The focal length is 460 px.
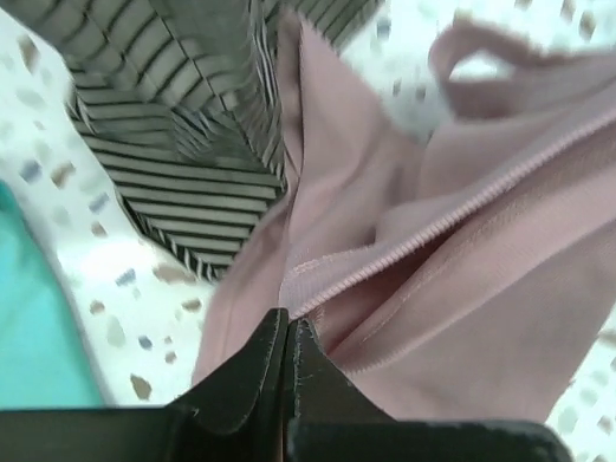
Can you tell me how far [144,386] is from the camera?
0.322 m

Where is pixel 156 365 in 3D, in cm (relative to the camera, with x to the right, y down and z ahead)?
(-10.8, 9.6, 32.5)

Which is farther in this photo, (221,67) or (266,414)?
(221,67)

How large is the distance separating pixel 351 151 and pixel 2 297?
0.832 feet

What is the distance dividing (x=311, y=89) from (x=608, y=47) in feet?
0.912

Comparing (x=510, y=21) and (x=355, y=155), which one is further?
(x=510, y=21)

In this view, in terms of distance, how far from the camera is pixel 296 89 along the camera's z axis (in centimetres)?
33.8

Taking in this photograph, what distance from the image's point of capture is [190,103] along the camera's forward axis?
20.0cm

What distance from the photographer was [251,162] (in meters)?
0.292

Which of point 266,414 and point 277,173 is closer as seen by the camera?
point 266,414

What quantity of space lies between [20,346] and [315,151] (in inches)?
9.31

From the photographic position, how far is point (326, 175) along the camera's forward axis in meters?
0.321

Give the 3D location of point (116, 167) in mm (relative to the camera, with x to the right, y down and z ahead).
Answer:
(-127, -42, 307)

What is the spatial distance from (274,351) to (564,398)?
13.27 inches

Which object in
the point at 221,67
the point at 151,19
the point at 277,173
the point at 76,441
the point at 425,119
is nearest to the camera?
the point at 76,441

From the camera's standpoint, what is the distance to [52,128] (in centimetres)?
34.4

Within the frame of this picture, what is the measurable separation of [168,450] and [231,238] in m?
0.279

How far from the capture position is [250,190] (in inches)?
12.27

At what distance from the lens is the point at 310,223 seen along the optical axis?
0.308 meters

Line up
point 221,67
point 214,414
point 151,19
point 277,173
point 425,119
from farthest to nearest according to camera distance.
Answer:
point 425,119
point 277,173
point 221,67
point 151,19
point 214,414

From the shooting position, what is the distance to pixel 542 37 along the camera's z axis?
39.6 centimetres

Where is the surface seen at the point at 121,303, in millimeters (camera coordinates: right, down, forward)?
(-134, 52, 330)

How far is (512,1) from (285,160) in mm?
257
